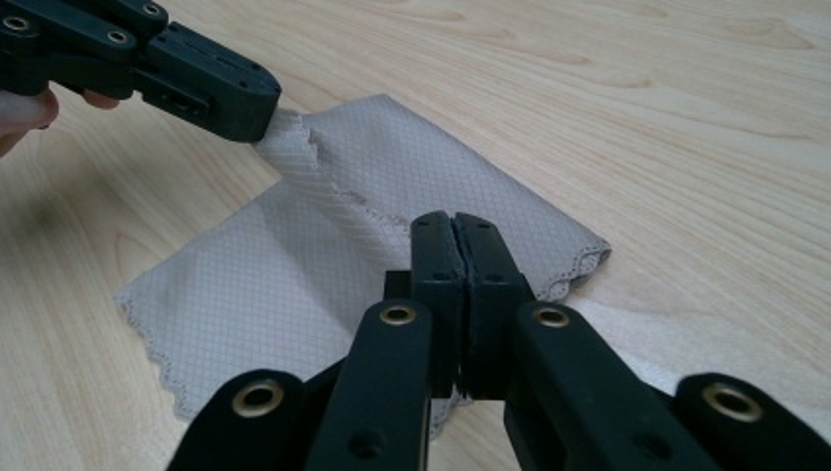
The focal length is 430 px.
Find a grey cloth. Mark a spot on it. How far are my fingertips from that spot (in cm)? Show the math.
Where the fingertips would meet: pixel (448, 268), depth ≈ 11.2 cm
Grey cloth: pixel (251, 303), depth ≈ 16.4 cm
Ahead = object depth - fingertip depth = 16.4 - 11.2 = 5.2 cm
Right of the fingertips ≈ -7.2 cm
Down from the fingertips ≈ 1.7 cm
Total distance = √(ahead² + right² + down²) = √(5.2² + (-7.2)² + 1.7²) = 9.0 cm
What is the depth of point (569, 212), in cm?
16.7
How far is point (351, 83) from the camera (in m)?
0.24
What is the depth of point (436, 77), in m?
0.23
